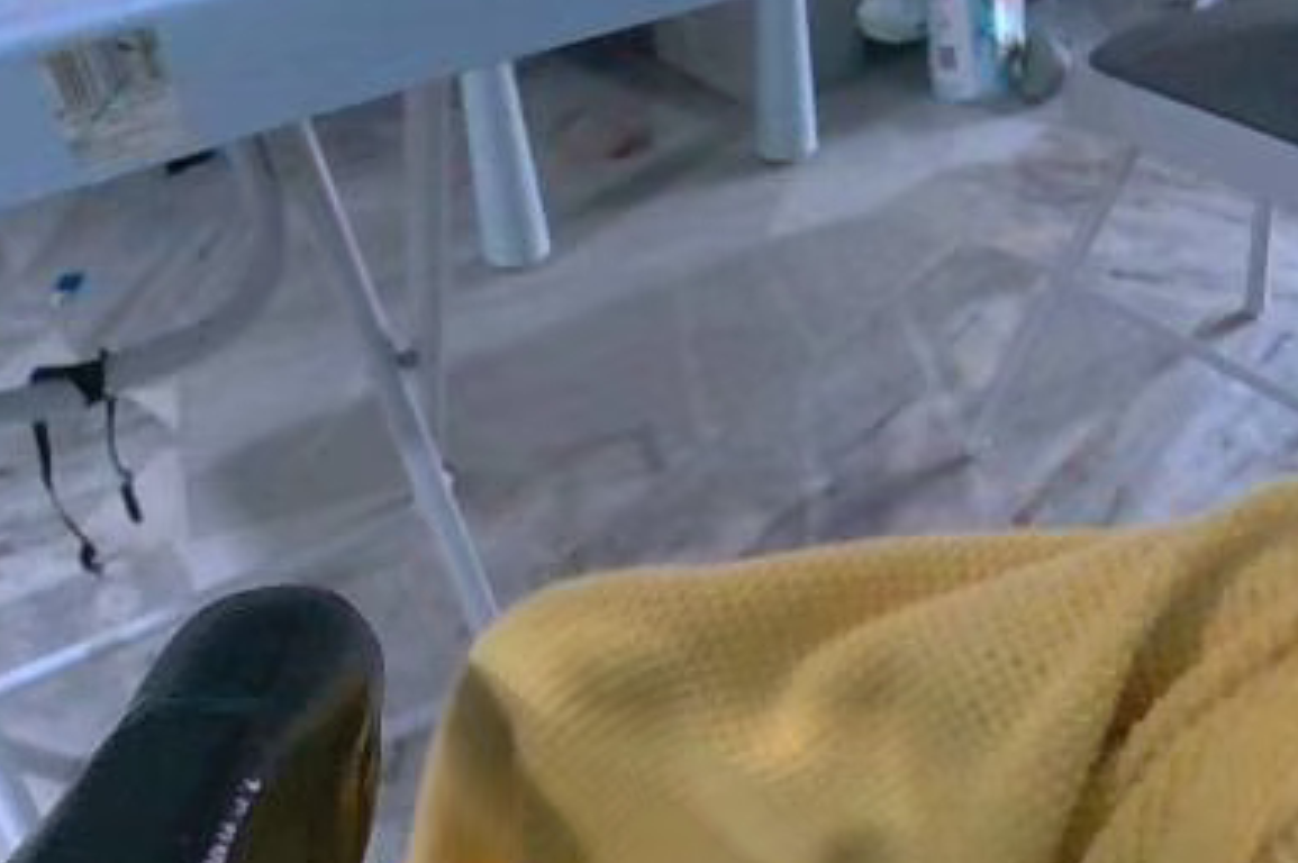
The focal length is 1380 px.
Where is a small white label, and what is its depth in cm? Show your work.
Position in the image: (116, 102)
Endpoints: (57, 121), (169, 84)
Size in pixels = √((169 − 57)² + (121 − 84)²) = 118 px
True size ≈ 3.1 cm
Distance from the camera = focal length × true size ÷ size in pixels = 1380 × 3.1 ÷ 118 = 36.3 cm
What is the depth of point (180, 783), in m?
0.074
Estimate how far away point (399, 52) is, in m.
0.405
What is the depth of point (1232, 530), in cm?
7.8
